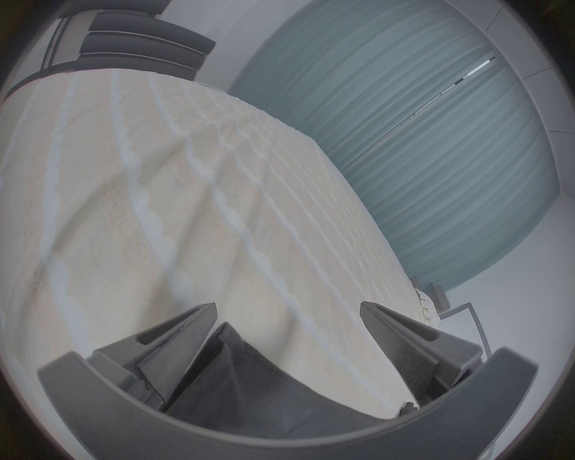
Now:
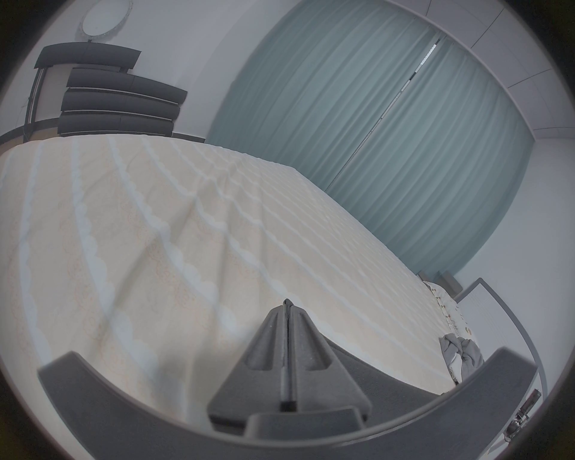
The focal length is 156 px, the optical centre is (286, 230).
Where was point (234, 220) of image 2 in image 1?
[228, 172]
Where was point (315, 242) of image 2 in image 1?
[318, 219]
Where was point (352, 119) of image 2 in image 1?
[387, 104]
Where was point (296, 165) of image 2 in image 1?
[316, 137]
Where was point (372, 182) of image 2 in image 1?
[391, 175]
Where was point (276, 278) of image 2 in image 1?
[261, 250]
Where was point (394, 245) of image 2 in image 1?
[396, 245]
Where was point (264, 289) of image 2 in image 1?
[241, 261]
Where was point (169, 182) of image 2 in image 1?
[163, 119]
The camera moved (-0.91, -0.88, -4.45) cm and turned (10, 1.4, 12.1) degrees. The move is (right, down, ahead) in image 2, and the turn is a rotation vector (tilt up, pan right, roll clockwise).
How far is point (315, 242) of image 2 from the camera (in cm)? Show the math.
Match in image 1: (318, 219)
Lens distortion: small
Without the rotation = (318, 219) rotated by (-10, -1.4, -12.1) degrees = (314, 240)
Parallax in y = 240 − 242 = -2 px, too small to triangulate
Depth ≈ 35.4 cm
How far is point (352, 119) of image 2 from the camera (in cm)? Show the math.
Match in image 1: (387, 104)
Lens distortion: too large to triangulate
Depth ≈ 113.4 cm
